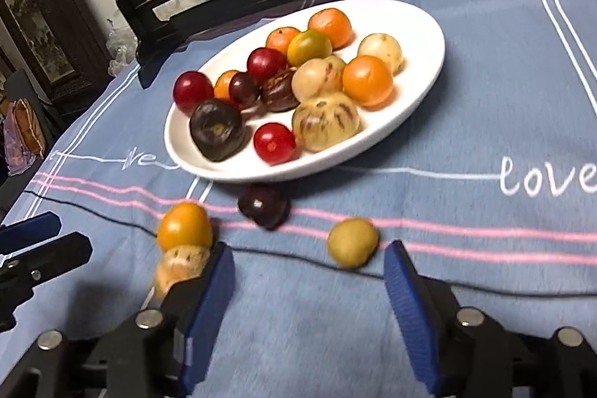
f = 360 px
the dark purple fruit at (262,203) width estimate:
3.3 centimeters.
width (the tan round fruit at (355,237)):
2.8 centimeters.
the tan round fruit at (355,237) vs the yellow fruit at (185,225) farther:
The yellow fruit.
